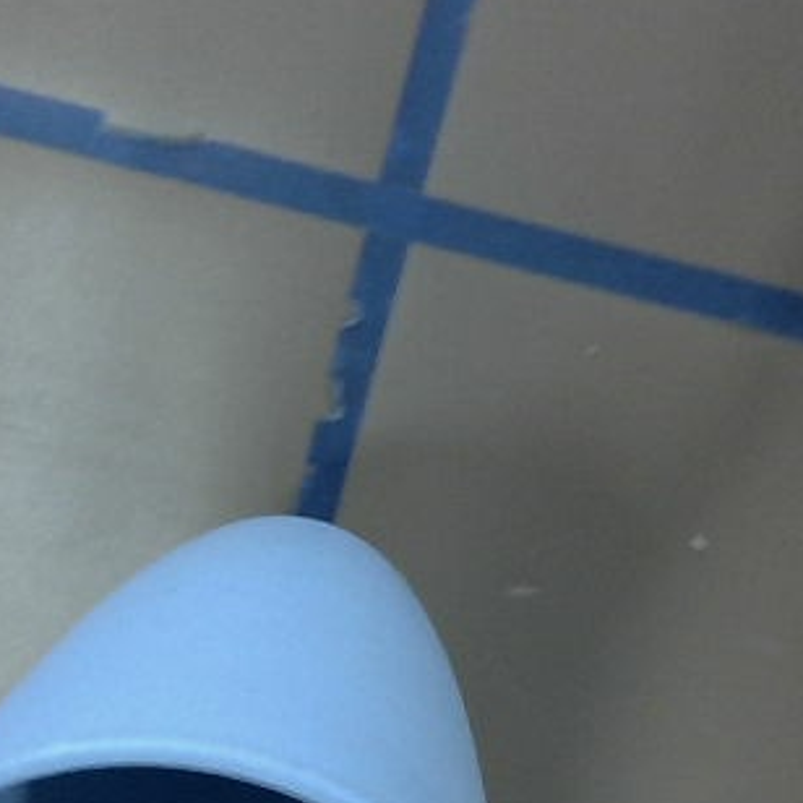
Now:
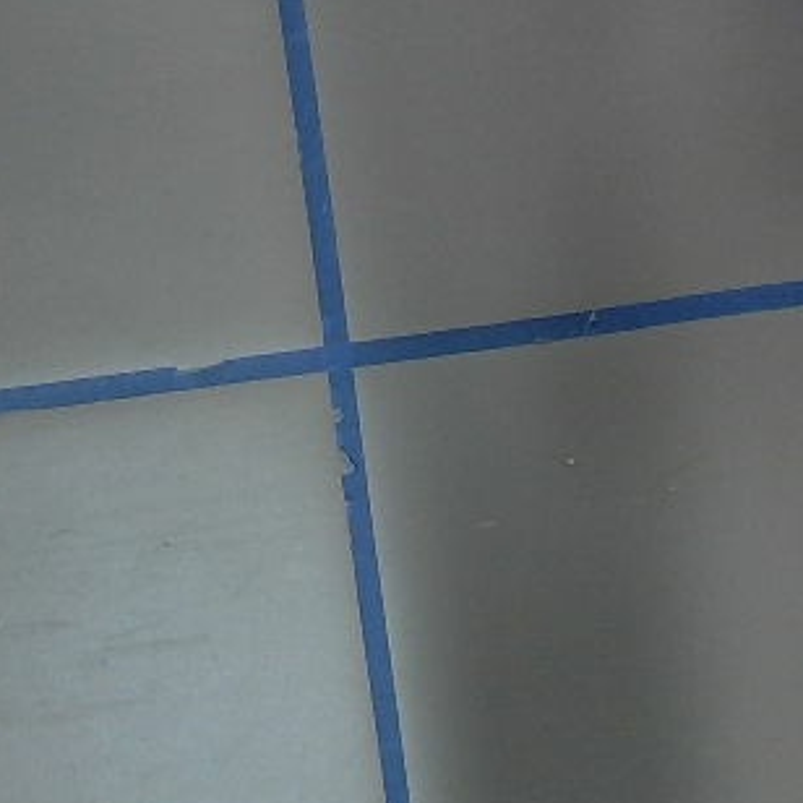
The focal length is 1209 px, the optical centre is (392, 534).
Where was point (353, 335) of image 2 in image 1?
[433, 184]
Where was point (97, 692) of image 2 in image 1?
out of view
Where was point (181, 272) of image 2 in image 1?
out of view
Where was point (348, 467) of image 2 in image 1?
[333, 409]
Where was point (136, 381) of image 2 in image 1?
[23, 113]
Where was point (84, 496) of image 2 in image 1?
out of view
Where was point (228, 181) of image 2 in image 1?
out of view
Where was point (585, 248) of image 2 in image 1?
out of view
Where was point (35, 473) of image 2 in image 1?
out of view
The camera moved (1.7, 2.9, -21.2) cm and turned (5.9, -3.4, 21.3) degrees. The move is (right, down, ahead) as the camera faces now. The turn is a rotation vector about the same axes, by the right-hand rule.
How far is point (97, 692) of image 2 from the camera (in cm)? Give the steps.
Same point in image 1: out of view, so can't triangulate
Depth ≈ 49.3 cm
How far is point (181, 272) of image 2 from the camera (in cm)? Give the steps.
Same point in image 1: out of view, so can't triangulate
Depth ≈ 47.1 cm
